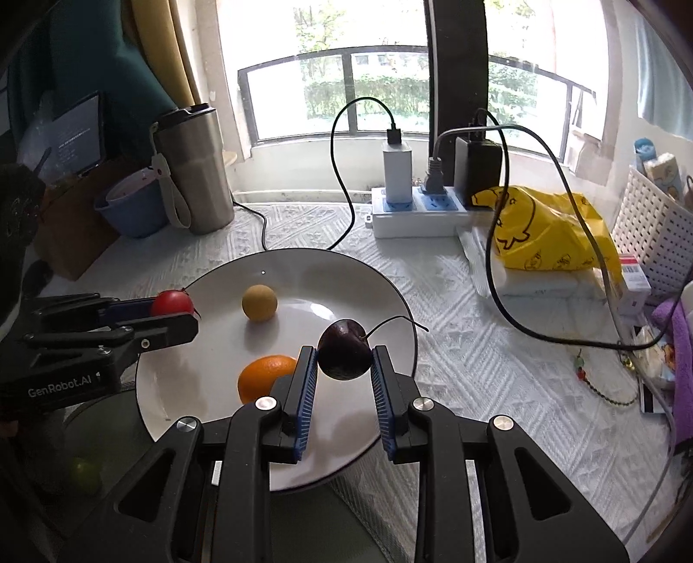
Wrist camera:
From where the picture was taken, the surface at (416,421) is about 7.3 cm away.
From the viewpoint of this photo, the surface at (306,114) is 155.6 cm away.
Checking the surface at (331,368) against the surface at (431,357), the one with less depth is the surface at (331,368).
For the surface at (162,224) versus the surface at (176,466), closer to the camera is the surface at (176,466).
The vector from the surface at (387,260) to the surface at (331,368) has a length of 14.0 cm.
